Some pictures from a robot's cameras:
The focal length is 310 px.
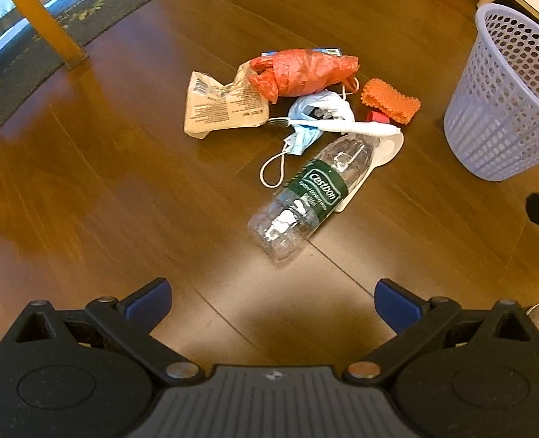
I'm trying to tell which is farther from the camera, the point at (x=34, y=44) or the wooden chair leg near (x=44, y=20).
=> The point at (x=34, y=44)
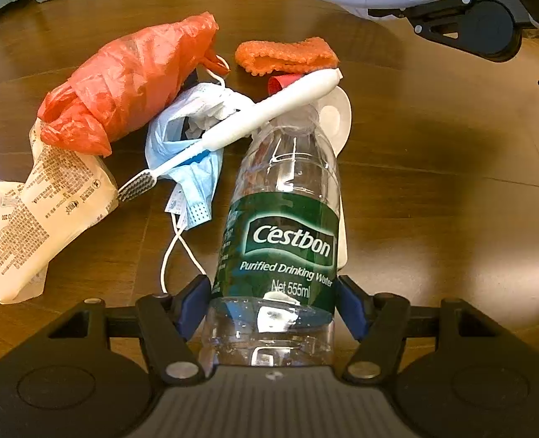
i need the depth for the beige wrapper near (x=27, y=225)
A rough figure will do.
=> 153 mm
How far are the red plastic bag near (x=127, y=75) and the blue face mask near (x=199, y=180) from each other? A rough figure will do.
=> 89 mm
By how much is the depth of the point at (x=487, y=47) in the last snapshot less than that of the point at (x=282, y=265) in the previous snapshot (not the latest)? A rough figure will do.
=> 242 mm
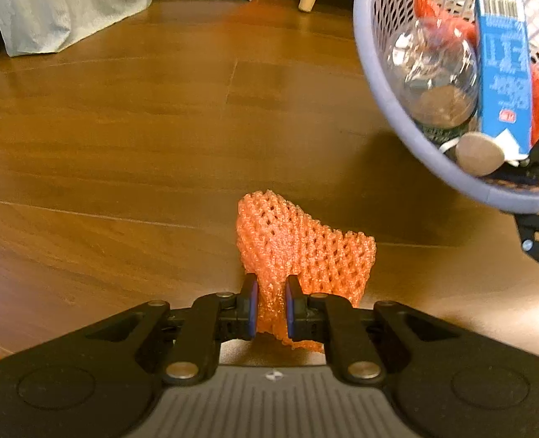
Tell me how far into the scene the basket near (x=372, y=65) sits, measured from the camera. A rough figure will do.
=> 152 mm
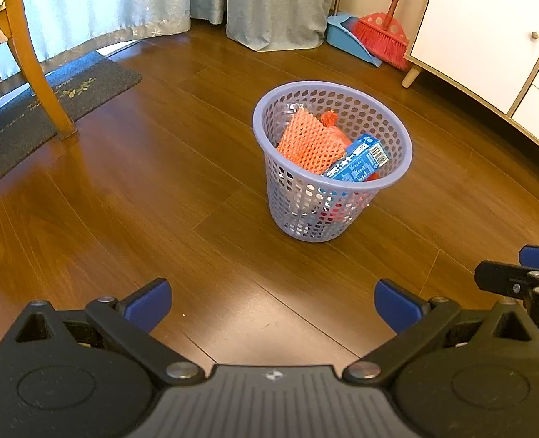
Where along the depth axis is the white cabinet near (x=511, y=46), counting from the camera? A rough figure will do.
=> 535 mm
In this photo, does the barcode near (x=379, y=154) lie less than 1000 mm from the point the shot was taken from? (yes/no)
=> Yes
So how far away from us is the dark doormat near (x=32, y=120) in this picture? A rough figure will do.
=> 634 mm
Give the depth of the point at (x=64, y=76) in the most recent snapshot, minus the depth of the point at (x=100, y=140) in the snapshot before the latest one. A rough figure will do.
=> 494 mm
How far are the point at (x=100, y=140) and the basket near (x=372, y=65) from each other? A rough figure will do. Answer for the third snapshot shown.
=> 233 mm
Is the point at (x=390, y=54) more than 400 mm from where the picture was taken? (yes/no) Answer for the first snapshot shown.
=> Yes
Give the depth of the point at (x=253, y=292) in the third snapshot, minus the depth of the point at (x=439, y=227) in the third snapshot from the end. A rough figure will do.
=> -104 mm
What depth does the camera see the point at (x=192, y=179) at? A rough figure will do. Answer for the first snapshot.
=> 434 mm
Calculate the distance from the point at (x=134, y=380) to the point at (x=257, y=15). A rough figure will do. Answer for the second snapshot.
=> 435 mm
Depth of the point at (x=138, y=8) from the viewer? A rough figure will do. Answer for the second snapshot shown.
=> 391 mm
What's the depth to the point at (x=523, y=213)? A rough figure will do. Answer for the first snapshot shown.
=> 414 mm
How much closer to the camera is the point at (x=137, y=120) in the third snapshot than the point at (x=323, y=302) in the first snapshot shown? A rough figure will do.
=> 113 mm
